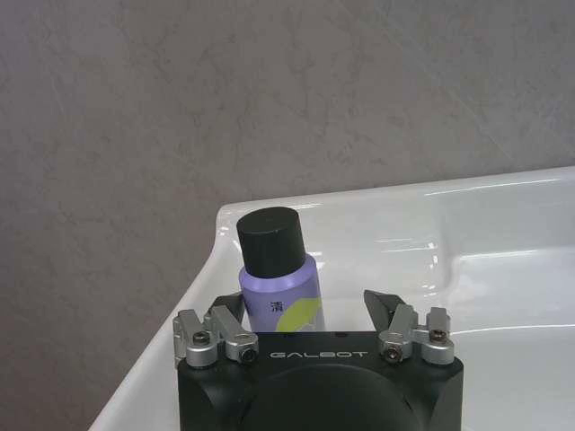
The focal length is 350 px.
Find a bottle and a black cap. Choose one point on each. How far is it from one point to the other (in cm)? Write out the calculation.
Bottle: at (278, 274), depth ≈ 17.7 cm
Black cap: at (268, 231), depth ≈ 17.2 cm
Gap across the image ≈ 2.2 cm
Depth gap = 17.7 - 17.2 = 0.5 cm
Total distance = √(gap across the image² + depth gap²) = √(2.2² + 0.5²) = 2.3 cm
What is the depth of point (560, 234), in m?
0.302
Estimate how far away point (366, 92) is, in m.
0.308
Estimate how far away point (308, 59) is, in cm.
30.3
